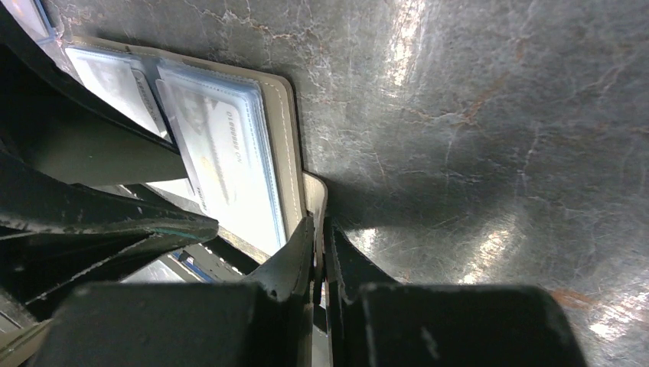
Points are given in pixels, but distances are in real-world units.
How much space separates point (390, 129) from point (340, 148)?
0.92 inches

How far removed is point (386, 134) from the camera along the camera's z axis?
0.11 m

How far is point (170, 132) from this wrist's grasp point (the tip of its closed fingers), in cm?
9.4

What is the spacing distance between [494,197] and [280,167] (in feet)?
0.27

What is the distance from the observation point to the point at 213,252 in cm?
27.7

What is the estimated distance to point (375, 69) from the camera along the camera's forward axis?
9.6cm

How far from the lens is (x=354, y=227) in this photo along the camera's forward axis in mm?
143

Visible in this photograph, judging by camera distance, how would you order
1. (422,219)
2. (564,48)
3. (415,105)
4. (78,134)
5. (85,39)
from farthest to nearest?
1. (85,39)
2. (78,134)
3. (422,219)
4. (415,105)
5. (564,48)

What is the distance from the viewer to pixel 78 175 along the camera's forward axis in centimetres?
15.7

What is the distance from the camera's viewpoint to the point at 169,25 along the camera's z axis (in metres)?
0.14

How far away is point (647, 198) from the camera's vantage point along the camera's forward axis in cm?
7.4

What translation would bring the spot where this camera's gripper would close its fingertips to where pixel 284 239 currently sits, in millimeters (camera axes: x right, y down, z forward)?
(-18, 10, 16)

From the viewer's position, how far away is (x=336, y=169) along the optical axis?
129 millimetres

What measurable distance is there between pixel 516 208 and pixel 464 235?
21 millimetres

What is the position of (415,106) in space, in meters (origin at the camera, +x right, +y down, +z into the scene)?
(0.027, -0.022, 0.095)

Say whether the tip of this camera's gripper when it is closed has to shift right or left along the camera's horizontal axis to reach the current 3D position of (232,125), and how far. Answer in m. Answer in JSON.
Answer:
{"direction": "left", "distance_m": 0.036}

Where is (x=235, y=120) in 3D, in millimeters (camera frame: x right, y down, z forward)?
(-35, -26, 131)

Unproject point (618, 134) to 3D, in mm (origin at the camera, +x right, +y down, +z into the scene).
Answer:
(63, -11, 70)

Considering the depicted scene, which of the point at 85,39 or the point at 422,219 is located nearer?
the point at 422,219

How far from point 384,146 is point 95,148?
0.425 ft

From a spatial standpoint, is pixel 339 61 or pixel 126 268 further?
pixel 126 268

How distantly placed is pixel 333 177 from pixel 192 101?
0.225ft

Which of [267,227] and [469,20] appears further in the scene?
[267,227]

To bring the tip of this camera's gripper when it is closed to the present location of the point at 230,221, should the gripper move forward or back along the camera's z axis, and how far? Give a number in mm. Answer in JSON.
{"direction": "forward", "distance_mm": 37}

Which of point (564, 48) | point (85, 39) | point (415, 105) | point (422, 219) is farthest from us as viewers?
point (85, 39)

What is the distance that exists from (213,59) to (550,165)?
0.13 metres

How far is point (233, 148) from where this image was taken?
144 millimetres
